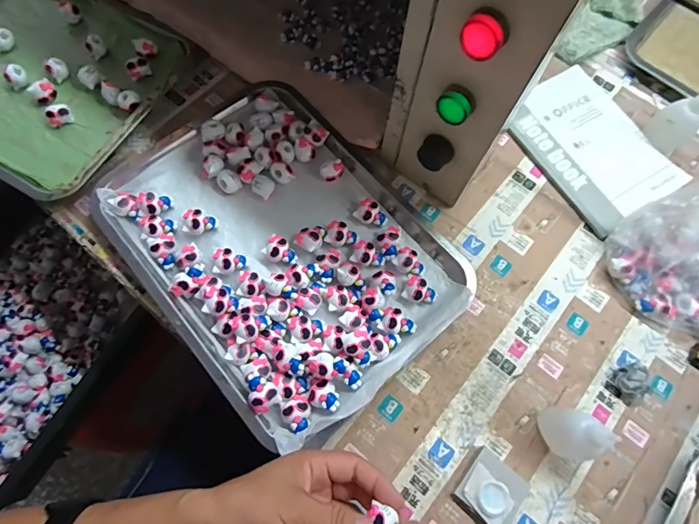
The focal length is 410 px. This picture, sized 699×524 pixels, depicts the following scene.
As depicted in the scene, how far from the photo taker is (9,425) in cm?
55.6

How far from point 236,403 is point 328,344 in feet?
0.314

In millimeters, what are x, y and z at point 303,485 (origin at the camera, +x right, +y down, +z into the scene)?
(-34, 164, 304)

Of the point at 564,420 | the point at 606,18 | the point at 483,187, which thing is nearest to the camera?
the point at 564,420

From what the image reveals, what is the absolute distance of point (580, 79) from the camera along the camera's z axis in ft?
1.687

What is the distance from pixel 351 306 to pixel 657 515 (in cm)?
32.8

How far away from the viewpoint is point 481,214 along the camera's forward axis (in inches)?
18.17

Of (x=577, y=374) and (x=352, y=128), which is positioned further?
(x=352, y=128)

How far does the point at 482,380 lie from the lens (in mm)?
402

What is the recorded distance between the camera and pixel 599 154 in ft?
1.598

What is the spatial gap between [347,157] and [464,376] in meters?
0.264

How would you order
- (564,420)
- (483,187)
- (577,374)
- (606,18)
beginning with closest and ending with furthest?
(564,420)
(577,374)
(483,187)
(606,18)

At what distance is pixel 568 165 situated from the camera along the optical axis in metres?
0.478

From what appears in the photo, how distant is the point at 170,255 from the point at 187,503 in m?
0.226

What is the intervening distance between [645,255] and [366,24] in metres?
0.422

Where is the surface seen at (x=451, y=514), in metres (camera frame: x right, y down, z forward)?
(0.090, 0.222, 0.364)

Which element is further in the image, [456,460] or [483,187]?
[483,187]

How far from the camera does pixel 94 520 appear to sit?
29.3 centimetres

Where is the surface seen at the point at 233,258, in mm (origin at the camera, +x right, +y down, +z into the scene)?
(-115, -3, 410)

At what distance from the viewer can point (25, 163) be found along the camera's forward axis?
1.504 ft

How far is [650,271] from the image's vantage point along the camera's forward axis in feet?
1.410

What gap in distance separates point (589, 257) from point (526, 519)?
26.9 cm

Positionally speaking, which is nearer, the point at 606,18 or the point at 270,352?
the point at 270,352
